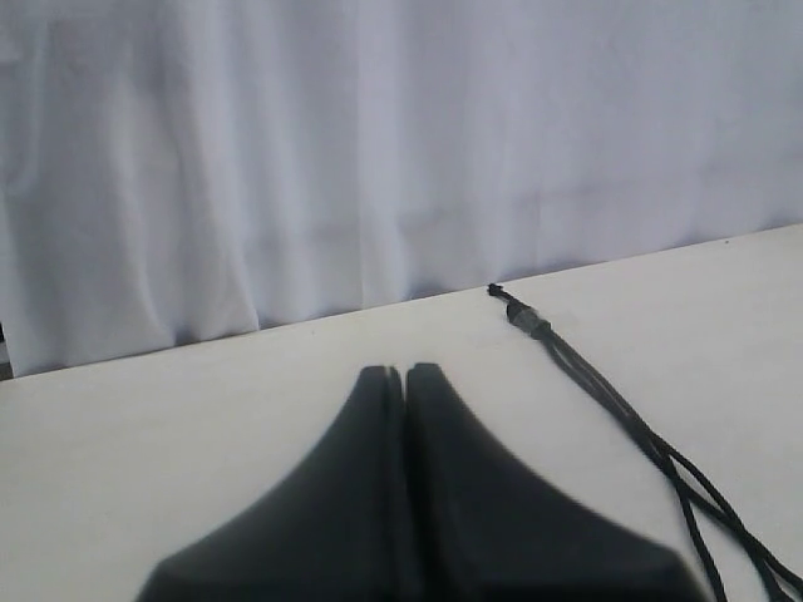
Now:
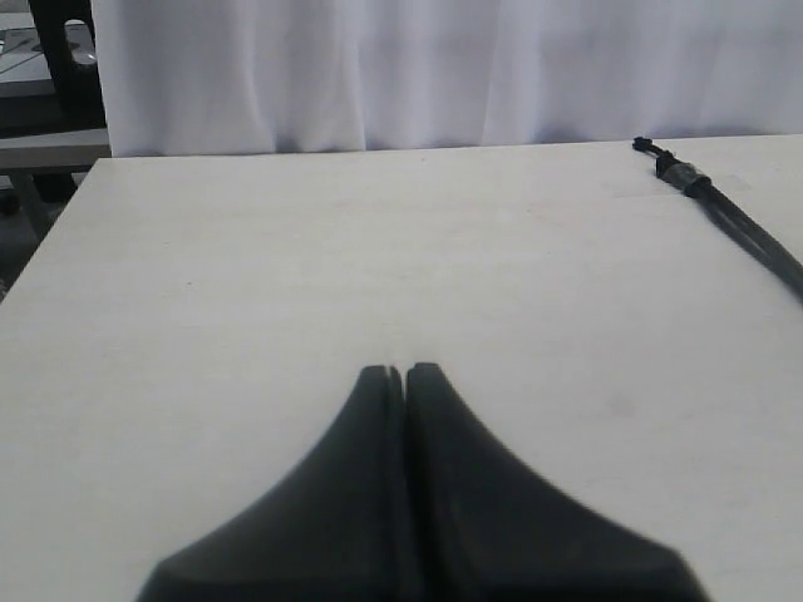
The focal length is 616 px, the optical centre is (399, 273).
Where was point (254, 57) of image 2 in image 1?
[147, 271]
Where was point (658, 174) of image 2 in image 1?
[509, 320]
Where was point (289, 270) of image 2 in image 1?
[201, 478]
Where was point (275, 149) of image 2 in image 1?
[174, 344]
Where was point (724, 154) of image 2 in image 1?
[560, 290]
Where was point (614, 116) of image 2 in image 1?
[469, 267]
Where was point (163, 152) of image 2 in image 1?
[66, 364]
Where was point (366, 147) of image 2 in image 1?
[260, 327]
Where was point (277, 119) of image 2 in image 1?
[175, 317]
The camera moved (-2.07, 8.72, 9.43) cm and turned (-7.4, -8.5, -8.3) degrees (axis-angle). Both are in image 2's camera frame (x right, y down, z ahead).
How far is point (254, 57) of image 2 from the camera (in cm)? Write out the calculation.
In image 1: (147, 271)
Lens distortion: small
Without the rotation = (147, 271) rotated by (7.4, 8.5, 8.3) degrees = (254, 164)
Disparity in y = 164 - 57 = 107 px
Pixels from centre = 164 - 273 = -109 px
Depth = (focal length × move down - pixels from centre × move ahead) / disparity = (616 × 8.72 - (-109) × 9.43) / 107 = (5371.52 - (-1027.87)) / 107 = 6399.39 / 107 = 59.8 cm
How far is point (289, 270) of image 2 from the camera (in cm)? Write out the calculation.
In image 1: (201, 478)
Lens distortion: small
Without the rotation = (201, 478) rotated by (7.4, 8.5, 8.3) degrees = (282, 365)
Disparity in y = 365 - 270 = 95 px
Pixels from centre = 365 - 273 = 92 px
Depth = (focal length × move down - pixels from centre × move ahead) / disparity = (616 × 8.72 - 92 × 9.43) / 95 = (5371.52 - 867.56) / 95 = 4503.96 / 95 = 47.4 cm
